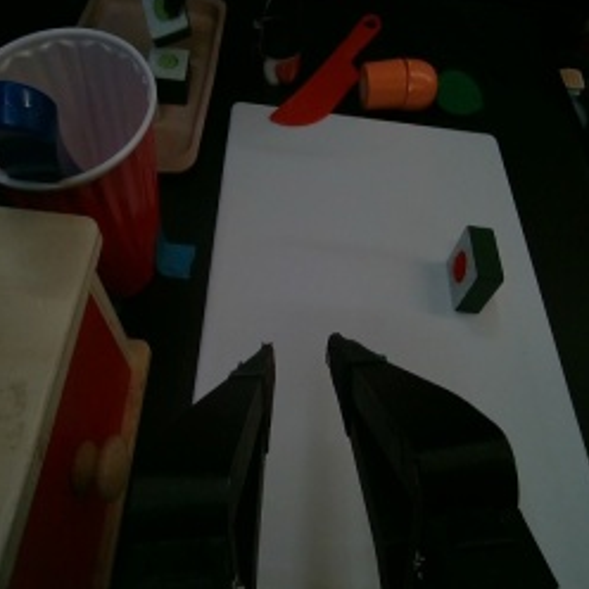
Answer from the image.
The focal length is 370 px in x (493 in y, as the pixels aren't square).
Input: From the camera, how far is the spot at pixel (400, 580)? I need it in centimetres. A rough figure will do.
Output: 10 centimetres
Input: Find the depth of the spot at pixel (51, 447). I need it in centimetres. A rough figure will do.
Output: 14 centimetres
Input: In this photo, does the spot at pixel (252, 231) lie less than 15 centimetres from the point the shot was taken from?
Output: No
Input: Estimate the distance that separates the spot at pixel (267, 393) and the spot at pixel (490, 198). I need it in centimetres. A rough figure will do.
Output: 27 centimetres
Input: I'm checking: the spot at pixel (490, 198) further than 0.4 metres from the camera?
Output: No
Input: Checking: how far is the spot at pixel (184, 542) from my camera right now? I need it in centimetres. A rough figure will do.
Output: 7 centimetres
